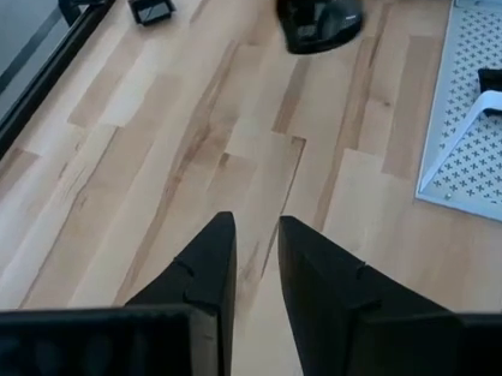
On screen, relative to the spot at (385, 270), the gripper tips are higher.
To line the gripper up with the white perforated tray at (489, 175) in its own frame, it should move 26.3 cm to the right and 9.3 cm down.
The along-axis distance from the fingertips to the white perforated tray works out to 27.5 cm.
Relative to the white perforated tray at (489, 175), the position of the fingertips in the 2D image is lower.
